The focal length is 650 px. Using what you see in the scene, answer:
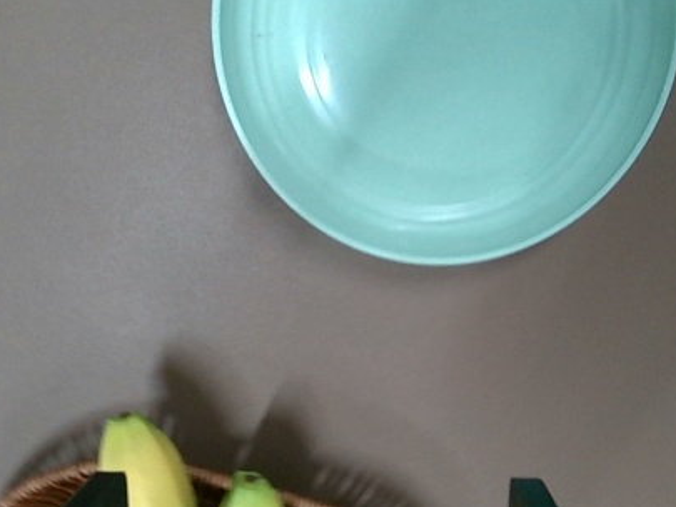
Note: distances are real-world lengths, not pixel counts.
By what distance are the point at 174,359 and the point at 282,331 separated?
0.06m

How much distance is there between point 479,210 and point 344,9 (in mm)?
111

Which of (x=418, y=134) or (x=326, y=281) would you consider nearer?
(x=418, y=134)

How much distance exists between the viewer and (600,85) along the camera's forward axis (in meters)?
0.29

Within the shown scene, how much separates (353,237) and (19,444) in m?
0.22

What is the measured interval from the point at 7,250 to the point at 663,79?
1.042 ft

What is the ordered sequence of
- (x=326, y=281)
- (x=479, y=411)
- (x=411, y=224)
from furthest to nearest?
(x=479, y=411) > (x=326, y=281) > (x=411, y=224)

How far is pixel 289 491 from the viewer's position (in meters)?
0.36

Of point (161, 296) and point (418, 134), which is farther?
point (161, 296)

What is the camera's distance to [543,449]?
1.176ft

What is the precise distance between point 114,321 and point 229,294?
61mm

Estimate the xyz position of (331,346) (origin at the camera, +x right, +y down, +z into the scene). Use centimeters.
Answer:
(-0.3, 4.9, 34.0)

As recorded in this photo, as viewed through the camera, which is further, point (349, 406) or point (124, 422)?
point (349, 406)

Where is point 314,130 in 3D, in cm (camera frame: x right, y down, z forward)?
(-1.1, -5.7, 30.3)

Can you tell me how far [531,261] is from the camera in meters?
0.33

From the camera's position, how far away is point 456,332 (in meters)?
0.34

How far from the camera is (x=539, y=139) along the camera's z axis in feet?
1.00

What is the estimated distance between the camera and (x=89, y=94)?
303 mm

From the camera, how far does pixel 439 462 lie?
0.36m

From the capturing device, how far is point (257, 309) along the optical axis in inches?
13.14

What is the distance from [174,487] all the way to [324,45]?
21.2 centimetres

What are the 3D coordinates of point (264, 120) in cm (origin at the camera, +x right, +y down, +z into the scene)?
(-3.3, -5.9, 29.1)

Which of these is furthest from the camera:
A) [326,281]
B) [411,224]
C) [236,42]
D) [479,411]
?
[479,411]
